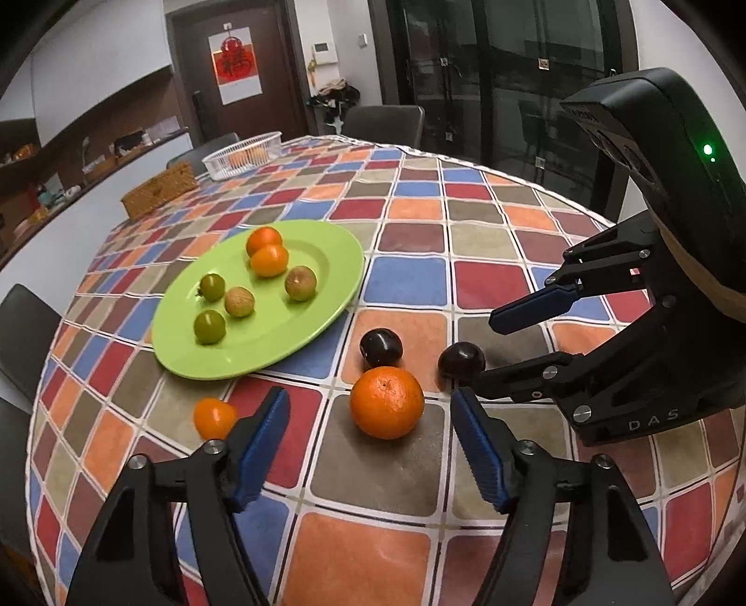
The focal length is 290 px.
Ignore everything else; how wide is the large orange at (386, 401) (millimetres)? 38 millimetres
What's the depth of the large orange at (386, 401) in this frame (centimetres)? 13.6 centimetres
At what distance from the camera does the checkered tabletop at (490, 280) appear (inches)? 9.3 inches
